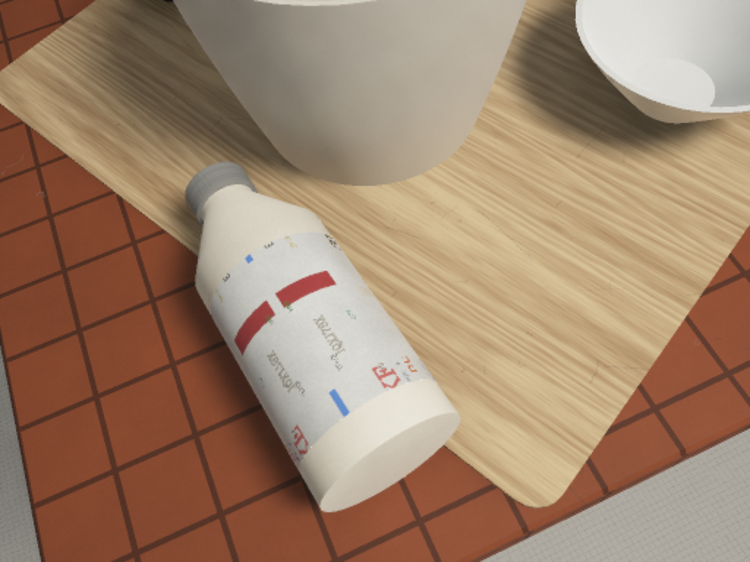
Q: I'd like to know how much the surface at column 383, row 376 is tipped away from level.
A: 21 deg
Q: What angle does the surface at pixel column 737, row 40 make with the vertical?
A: 38 deg
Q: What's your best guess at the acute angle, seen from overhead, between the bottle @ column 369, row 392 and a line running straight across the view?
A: 58 deg
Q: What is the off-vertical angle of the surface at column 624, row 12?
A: 37 deg
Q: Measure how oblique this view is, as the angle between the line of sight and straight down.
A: 29 deg
